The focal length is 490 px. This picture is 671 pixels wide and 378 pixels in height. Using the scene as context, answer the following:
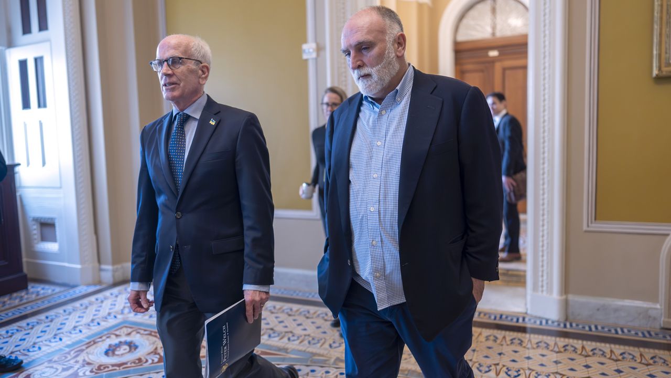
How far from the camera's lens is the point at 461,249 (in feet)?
4.92

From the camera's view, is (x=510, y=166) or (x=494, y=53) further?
(x=494, y=53)

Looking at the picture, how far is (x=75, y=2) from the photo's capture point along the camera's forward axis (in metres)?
4.52

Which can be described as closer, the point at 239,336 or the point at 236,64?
the point at 239,336

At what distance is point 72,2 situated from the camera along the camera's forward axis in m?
4.50

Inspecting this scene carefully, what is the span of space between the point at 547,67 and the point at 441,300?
8.21ft

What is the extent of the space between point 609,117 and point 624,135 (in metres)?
0.15

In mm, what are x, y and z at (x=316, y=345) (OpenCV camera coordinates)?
(-121, 986, 3088)

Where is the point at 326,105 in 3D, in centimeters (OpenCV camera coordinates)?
(-6, -58, 339)

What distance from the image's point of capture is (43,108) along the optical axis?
475cm

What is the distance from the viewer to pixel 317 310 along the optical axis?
12.4 ft

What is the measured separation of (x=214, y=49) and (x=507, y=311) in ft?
11.2

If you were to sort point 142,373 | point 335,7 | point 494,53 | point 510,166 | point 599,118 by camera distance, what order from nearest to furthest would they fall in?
point 142,373 < point 599,118 < point 335,7 < point 510,166 < point 494,53

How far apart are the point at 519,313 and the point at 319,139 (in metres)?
1.95

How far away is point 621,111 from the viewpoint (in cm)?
323

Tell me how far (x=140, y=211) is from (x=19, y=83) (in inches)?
155

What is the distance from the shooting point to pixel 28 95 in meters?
4.86

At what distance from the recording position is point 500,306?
380 cm

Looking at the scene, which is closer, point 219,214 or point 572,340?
point 219,214

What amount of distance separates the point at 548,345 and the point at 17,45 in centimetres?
538

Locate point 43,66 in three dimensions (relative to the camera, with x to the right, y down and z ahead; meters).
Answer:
(-2.81, -1.17, 4.71)

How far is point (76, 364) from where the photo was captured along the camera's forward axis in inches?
115

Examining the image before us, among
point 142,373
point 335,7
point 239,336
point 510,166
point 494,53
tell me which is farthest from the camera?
point 494,53
